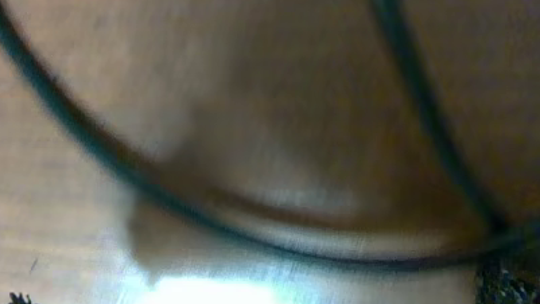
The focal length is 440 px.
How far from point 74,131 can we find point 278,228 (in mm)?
60

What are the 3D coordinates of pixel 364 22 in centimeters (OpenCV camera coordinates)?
(2.0, -2.8, 9.6)

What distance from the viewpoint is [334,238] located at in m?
0.104

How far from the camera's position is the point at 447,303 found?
0.332ft

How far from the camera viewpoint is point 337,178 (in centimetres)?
10.2

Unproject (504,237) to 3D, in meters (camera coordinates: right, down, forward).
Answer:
(0.050, 0.019, 0.097)

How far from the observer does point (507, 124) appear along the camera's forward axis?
0.307 feet

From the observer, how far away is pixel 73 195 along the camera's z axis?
0.118 metres

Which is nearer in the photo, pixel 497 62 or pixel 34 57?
pixel 497 62

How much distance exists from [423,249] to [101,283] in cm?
8.6

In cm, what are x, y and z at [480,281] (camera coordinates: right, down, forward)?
(4.7, 2.9, 9.9)

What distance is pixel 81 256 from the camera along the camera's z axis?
0.120 m

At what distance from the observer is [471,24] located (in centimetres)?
9.3

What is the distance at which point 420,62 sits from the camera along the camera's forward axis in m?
0.095

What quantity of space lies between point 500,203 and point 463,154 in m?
0.013

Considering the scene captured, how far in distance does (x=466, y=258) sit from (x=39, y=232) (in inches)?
4.45

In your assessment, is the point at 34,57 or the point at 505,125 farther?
the point at 34,57

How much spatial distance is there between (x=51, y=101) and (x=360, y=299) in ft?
0.312

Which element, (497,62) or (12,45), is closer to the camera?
(497,62)

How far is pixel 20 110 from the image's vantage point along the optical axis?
118 mm
